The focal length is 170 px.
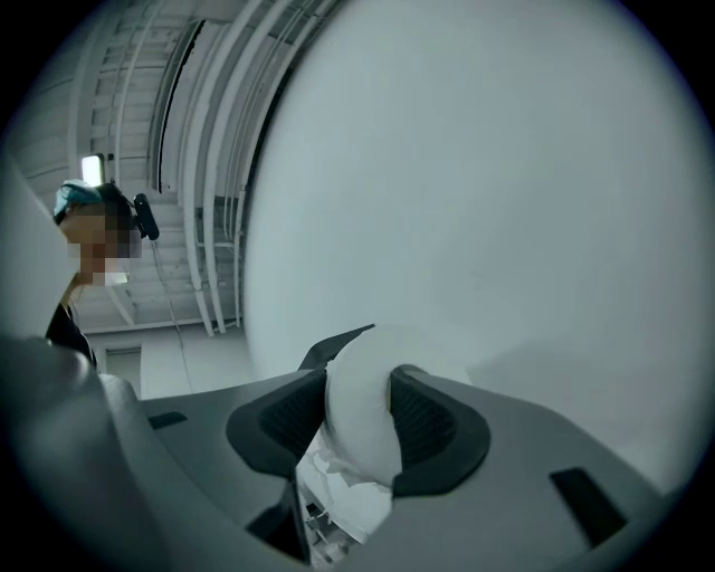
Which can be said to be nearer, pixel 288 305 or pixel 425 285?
pixel 425 285

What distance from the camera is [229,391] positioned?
0.057 meters

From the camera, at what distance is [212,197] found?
1.020 meters

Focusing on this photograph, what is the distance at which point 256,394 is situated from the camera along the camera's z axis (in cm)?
6.2

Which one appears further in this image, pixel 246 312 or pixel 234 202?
pixel 246 312

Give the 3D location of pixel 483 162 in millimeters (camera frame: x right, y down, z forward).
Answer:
(123, -121, 121)

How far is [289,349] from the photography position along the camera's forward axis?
55.2cm

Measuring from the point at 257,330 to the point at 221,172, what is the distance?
1.253 m

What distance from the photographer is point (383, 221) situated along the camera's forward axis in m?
0.222

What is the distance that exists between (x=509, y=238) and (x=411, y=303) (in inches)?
4.89

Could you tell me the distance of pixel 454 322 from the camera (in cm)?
16.0

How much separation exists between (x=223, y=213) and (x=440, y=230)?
1851mm

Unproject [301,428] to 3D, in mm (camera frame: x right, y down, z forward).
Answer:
(-32, 82, 77)

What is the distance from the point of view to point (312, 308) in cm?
39.2

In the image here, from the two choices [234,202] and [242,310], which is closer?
[234,202]

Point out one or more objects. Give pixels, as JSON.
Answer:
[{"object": "roll", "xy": [360, 415]}]

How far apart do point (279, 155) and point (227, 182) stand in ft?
2.828

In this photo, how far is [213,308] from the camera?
1.818 m
